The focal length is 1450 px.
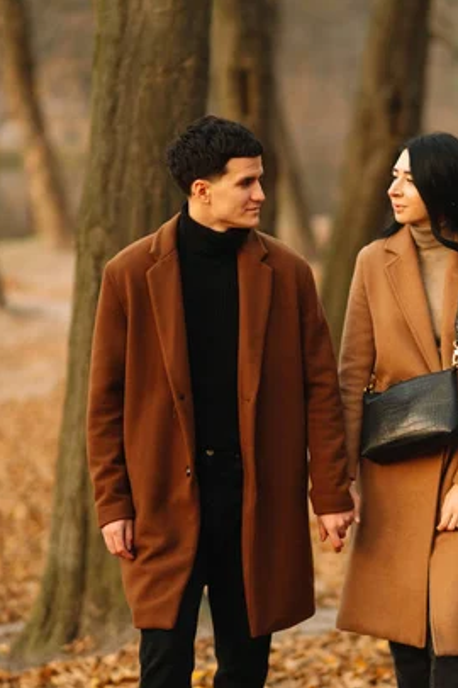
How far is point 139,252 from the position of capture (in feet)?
14.1

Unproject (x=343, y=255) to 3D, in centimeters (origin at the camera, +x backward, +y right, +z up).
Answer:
(-1104, 87, 67)

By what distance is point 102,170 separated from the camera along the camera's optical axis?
21.2 feet

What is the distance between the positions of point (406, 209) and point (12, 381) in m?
12.2

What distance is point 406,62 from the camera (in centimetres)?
1027

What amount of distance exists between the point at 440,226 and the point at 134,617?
1.47 meters

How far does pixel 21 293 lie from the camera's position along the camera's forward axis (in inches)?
859

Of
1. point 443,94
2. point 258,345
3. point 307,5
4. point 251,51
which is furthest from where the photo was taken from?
point 443,94

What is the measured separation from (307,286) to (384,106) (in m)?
6.29

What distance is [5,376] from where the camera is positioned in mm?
16383

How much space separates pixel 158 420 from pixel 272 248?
62 cm

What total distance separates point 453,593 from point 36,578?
5396mm

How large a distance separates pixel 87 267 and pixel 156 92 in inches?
33.5

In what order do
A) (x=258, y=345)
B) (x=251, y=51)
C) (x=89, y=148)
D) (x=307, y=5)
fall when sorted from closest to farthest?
(x=258, y=345)
(x=89, y=148)
(x=251, y=51)
(x=307, y=5)

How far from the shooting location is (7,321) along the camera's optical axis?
61.6 feet

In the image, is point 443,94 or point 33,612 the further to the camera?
point 443,94

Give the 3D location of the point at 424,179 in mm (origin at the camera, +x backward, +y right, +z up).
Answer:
(-4288, 577, 484)

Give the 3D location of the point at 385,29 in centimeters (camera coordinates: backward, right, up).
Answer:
(-1034, 111, 222)

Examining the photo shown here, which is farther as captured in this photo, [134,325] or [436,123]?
[436,123]

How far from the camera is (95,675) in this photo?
6449mm

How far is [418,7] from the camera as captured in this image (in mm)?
10225

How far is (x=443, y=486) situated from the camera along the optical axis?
4.32 meters
